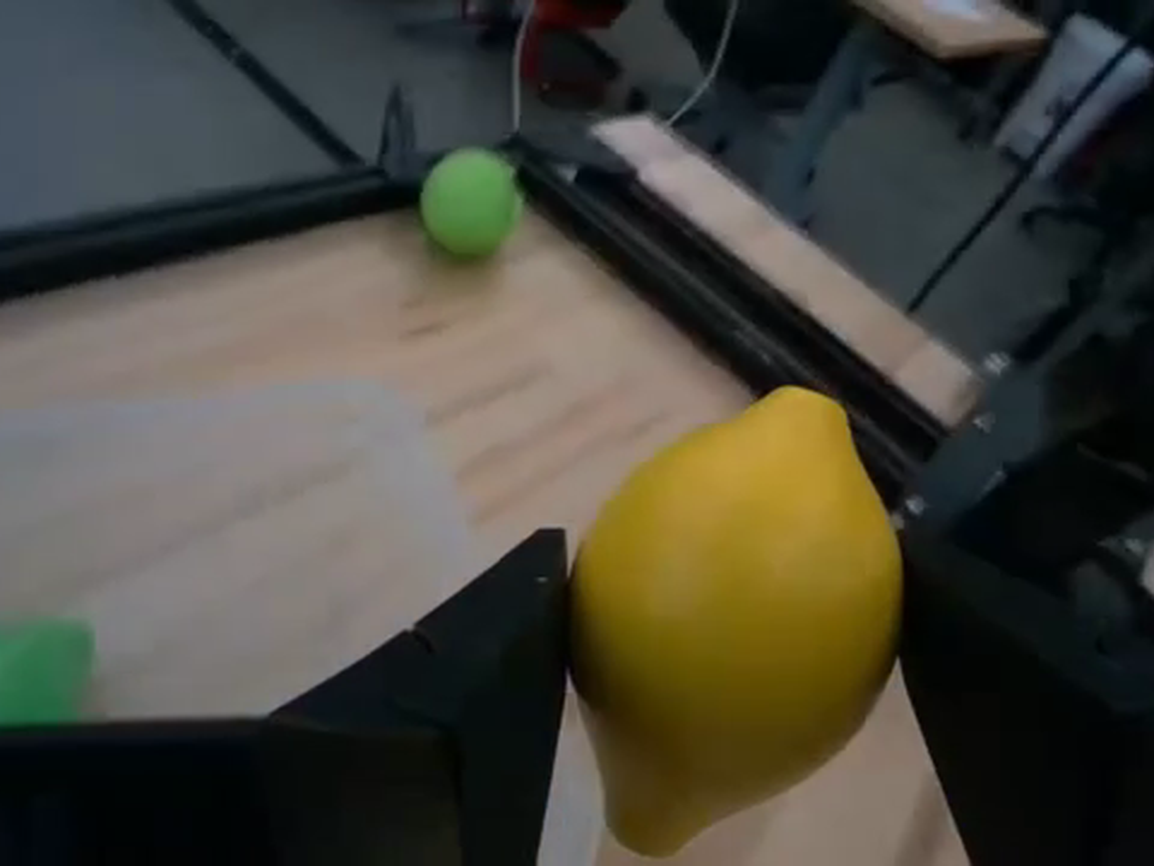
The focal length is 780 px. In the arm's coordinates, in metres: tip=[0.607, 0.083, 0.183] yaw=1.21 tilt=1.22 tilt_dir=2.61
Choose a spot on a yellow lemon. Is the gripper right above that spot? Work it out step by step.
Yellow lemon: pixel (732, 612)
Going straight down, the gripper lands at: (731, 576)
Offset right in the picture ~ -0.010 m
Offset up in the picture ~ -0.019 m
Picture right, in the arm's axes = (cos(yaw), sin(yaw)) = (cos(1.21), sin(1.21)) = (0.353, 0.936)
Picture up, in the arm's axes = (-sin(yaw), cos(yaw)) = (-0.936, 0.353)
Move = offset right * picture right + offset up * picture up = -0.010 * (0.353, 0.936) + (-0.019) * (-0.936, 0.353) = (0.014, -0.016) m
Goal = tip + move = (0.607, 0.083) + (0.014, -0.016) = (0.621, 0.067) m
Distance to move = sqrt(0.014**2 + (-0.016)**2) = 0.021 m
Lined up (within 0.02 m)? 0.021 >= 0.02, so no
